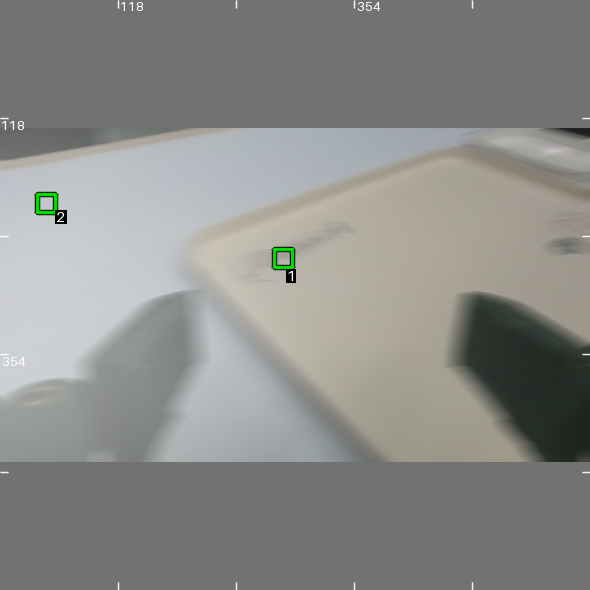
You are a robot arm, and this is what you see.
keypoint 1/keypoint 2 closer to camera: keypoint 1
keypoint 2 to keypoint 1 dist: 9.0 in
